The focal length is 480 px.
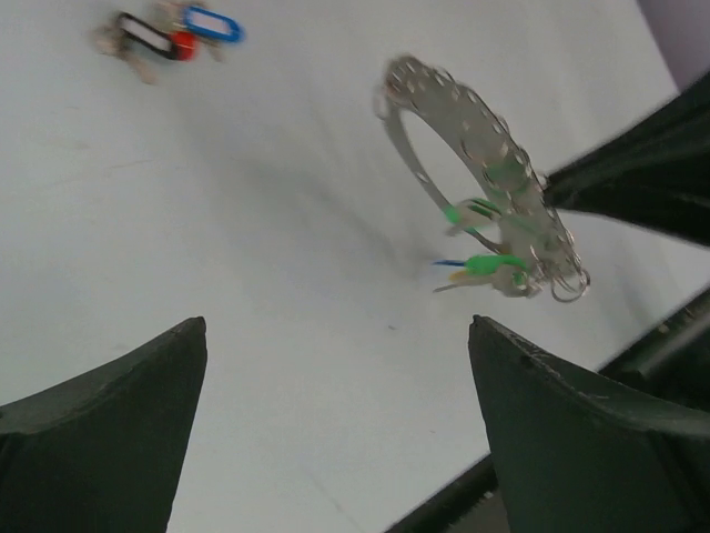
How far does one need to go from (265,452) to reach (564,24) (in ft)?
1.936

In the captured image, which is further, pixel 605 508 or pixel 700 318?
pixel 700 318

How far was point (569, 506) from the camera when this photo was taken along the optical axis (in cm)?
8.5

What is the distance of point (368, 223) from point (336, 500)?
21.1 cm

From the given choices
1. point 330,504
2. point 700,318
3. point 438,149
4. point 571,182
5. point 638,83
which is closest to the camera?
point 571,182

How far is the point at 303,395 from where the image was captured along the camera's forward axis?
339 millimetres

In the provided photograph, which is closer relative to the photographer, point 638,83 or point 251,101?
point 251,101

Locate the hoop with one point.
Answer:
(473, 133)

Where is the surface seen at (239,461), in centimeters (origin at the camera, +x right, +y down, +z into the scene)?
(-7.6, 12.8, 31.0)

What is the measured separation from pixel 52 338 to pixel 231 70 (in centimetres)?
23.4

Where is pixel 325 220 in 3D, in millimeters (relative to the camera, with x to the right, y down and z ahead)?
(-24, -37, 379)

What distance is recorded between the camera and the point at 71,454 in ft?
0.242

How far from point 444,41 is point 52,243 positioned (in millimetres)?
403

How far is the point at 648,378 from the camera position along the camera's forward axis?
1.645 feet

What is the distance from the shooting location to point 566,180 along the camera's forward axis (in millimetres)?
229

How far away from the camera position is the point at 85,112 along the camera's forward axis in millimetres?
316

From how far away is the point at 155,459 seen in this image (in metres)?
0.108

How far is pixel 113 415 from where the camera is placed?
87 millimetres
